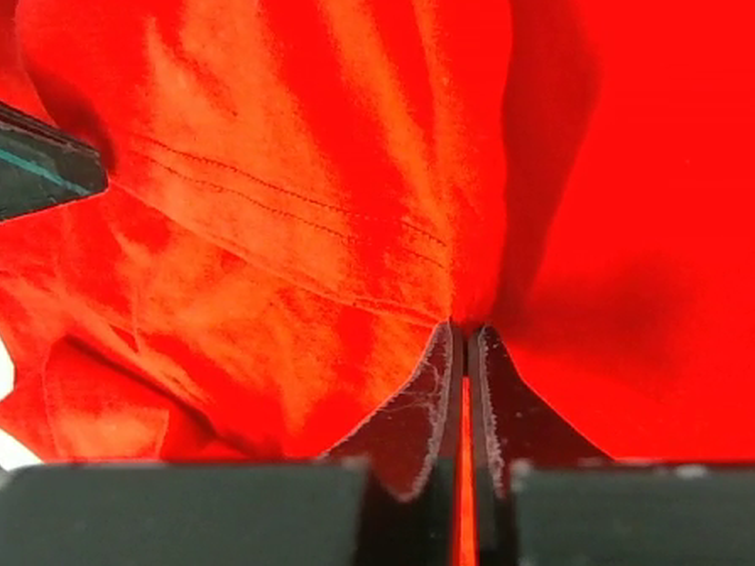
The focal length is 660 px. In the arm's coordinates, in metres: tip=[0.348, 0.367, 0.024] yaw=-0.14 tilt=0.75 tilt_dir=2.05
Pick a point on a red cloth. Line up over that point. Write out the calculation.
Red cloth: at (669, 115)
Going straight down, the gripper lands at: (477, 333)
Offset right in the image ≈ 0.041 m
Offset up in the image ≈ 0.050 m
Image right, in the arm's axes = (cos(yaw), sin(yaw)) = (cos(-0.14), sin(-0.14)) = (0.990, -0.140)
Image up, in the arm's axes = (-sin(yaw), cos(yaw)) = (0.140, 0.990)
Move = offset right * image right + offset up * image up = 0.041 * (0.990, -0.140) + 0.050 * (0.140, 0.990) = (0.048, 0.044) m
Goal = tip + move = (0.348, 0.367) + (0.048, 0.044) = (0.396, 0.411) m
Length of the move = sqrt(0.048^2 + 0.044^2) = 0.065 m
Lined up to begin with (within 0.02 m)? 0.065 >= 0.02, so no
